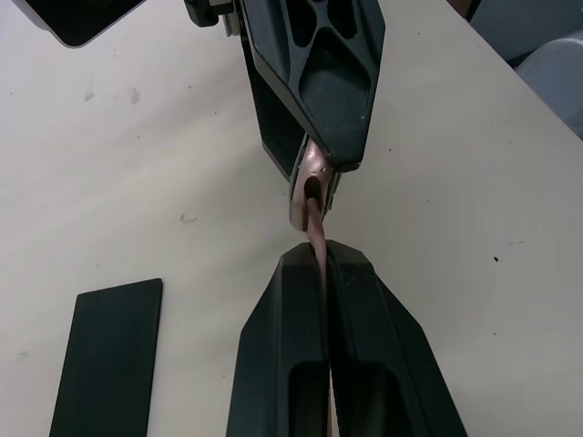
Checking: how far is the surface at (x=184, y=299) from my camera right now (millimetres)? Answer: 180 mm.
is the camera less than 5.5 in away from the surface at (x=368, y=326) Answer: Yes.
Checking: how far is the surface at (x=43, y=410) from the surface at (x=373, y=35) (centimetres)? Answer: 22.8 cm.
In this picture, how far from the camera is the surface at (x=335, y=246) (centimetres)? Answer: 8.6 cm.
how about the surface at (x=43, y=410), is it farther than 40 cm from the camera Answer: No.
